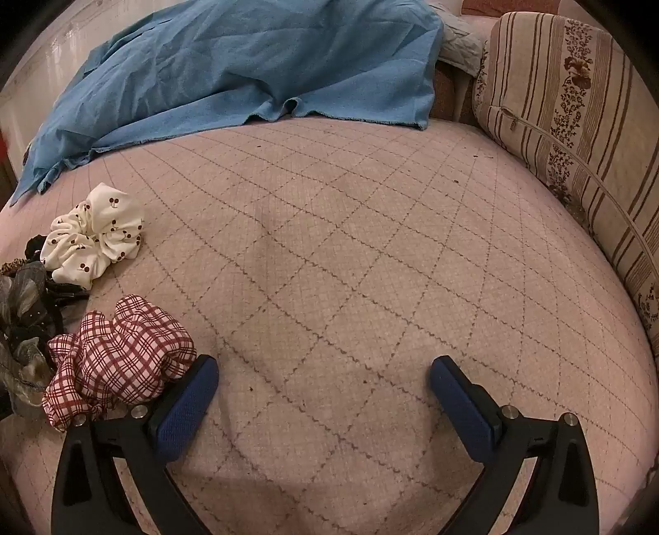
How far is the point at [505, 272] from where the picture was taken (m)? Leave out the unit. 0.150
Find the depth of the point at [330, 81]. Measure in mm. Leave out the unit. 331
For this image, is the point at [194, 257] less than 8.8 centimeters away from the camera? no
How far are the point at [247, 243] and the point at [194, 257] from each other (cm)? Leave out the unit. 3.7
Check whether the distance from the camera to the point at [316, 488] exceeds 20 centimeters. no
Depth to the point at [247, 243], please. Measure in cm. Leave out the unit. 15.7
